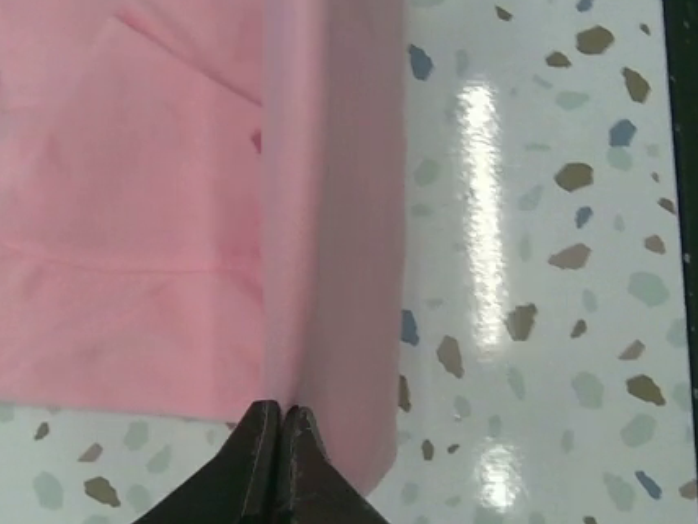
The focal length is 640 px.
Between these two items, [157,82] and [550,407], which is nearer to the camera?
[550,407]

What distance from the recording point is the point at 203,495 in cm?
8.8

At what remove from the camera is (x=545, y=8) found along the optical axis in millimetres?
339

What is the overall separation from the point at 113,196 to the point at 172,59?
7.7cm

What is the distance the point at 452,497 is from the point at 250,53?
24.6cm

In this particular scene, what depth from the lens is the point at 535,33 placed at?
33.7 centimetres

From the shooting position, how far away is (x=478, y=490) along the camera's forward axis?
0.306m

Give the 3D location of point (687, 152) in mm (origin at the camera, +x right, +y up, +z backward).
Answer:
(168, 54, -327)

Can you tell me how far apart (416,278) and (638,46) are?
163 millimetres

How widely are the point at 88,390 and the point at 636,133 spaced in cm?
30.5

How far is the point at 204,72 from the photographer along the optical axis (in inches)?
13.12

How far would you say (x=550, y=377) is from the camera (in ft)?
1.029

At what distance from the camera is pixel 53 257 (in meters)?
0.320

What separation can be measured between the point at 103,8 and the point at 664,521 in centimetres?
38.4

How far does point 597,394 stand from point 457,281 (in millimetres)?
88

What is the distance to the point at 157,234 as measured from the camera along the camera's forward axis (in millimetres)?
322

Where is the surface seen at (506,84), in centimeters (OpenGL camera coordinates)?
(7.9, 8.9, -33.3)

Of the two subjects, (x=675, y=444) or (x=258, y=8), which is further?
(x=258, y=8)

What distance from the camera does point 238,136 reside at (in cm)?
32.9

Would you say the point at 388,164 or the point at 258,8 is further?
the point at 258,8

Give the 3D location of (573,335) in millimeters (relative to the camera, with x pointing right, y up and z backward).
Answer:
(110, -37, -316)
